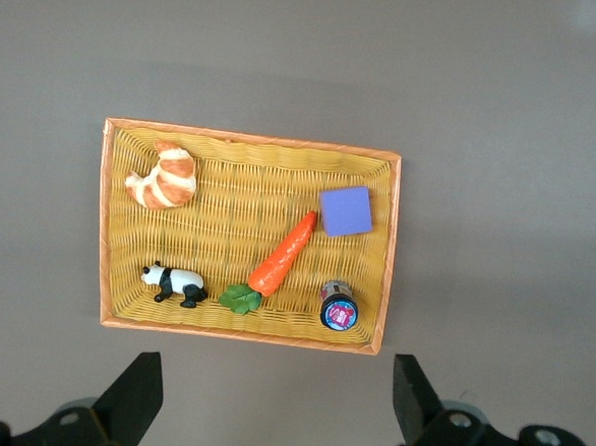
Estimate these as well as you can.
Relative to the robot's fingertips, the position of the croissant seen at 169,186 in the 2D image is higher.
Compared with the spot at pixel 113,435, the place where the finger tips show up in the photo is higher.
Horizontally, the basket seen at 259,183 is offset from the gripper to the left.
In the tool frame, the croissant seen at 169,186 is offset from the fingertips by 16.9cm to the left, 8.7cm up and 37.4cm forward.
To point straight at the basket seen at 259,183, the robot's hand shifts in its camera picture up.
